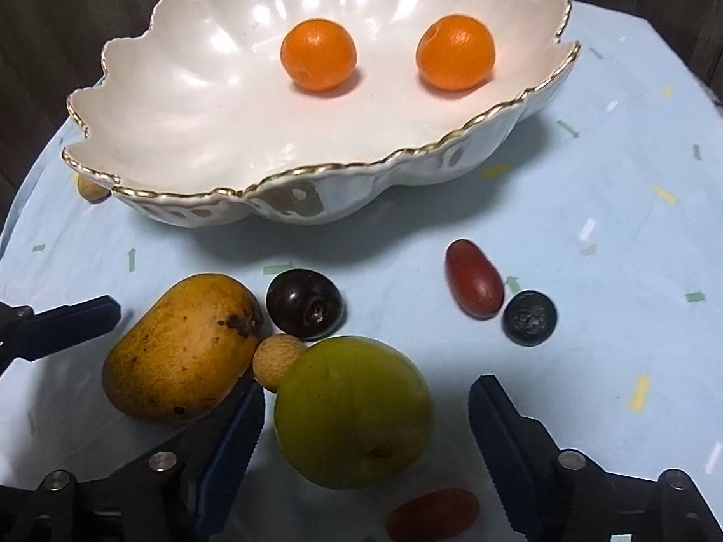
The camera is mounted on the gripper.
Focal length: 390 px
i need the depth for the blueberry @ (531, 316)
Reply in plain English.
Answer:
The image puts the blueberry @ (531, 316) at a depth of 13.5 cm.
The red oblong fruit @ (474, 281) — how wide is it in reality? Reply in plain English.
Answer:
From the image, the width of the red oblong fruit @ (474, 281) is estimated at 1.9 cm.
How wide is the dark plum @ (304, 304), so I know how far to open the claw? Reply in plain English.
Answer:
The dark plum @ (304, 304) has a width of 2.9 cm.
